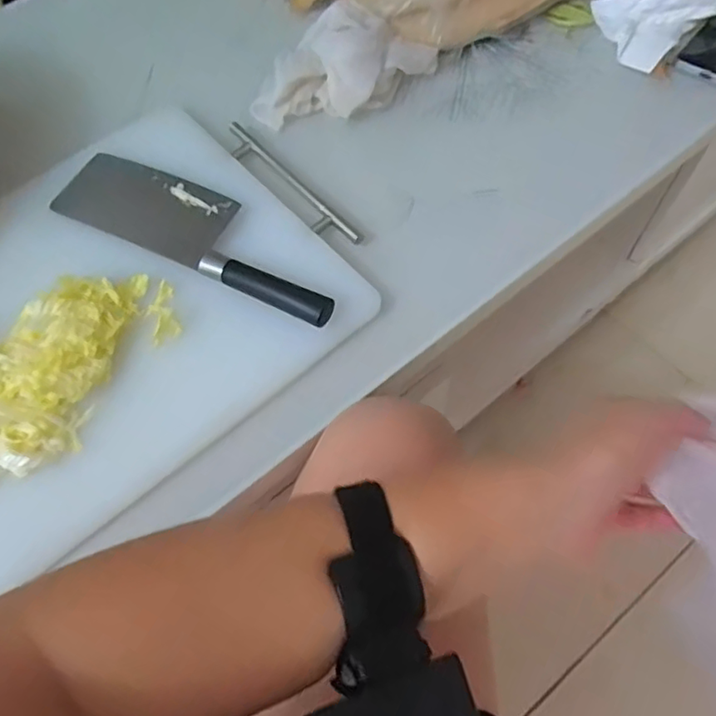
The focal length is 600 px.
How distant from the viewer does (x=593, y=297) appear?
2.692 ft

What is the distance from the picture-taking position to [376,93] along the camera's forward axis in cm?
59.4

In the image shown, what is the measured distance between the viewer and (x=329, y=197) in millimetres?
556

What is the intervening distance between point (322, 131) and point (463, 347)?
0.920 feet

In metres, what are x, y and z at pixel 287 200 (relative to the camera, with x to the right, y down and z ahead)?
(-0.064, -0.142, 0.540)

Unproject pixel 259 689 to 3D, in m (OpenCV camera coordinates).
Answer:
(-0.039, 0.132, 0.245)

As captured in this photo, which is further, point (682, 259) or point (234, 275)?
point (682, 259)

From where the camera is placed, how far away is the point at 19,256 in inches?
21.92

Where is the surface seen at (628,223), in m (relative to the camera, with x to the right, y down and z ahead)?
(0.336, -0.168, 0.748)

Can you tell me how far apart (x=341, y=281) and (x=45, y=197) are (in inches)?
11.45

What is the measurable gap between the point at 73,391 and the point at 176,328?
89 millimetres

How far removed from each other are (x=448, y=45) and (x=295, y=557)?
571 mm

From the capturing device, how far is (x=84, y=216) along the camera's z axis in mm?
562

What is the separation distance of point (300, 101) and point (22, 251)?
303mm

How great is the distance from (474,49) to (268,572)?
60.5cm

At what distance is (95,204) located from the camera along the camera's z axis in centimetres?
56.0

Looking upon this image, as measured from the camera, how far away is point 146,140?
2.014 ft

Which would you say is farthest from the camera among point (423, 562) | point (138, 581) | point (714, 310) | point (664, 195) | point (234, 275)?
point (714, 310)

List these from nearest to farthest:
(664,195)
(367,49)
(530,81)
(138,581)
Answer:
(138,581), (367,49), (530,81), (664,195)

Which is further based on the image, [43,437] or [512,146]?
[512,146]

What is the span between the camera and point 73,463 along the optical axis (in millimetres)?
679

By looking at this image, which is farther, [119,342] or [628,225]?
[628,225]

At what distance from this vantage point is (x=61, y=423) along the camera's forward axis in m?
0.449
